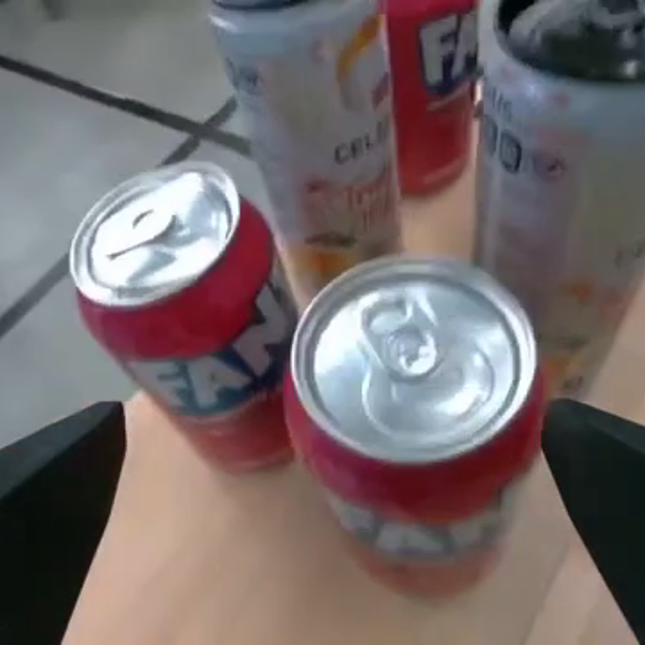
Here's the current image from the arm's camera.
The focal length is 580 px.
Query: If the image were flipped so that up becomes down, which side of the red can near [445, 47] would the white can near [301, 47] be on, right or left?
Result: left
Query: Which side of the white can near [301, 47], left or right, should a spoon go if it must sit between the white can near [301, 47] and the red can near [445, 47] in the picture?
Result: right
